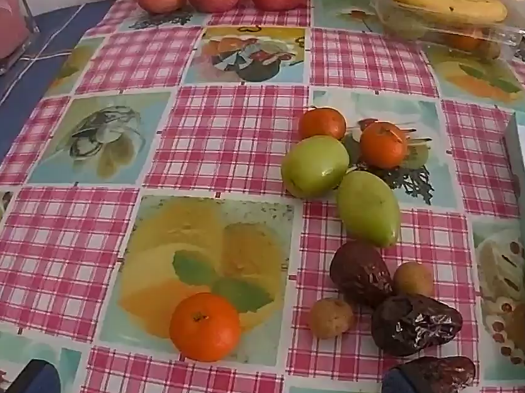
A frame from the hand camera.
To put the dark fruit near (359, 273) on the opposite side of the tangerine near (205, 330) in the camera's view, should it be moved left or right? Left
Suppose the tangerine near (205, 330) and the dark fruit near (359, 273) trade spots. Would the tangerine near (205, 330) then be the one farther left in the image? No
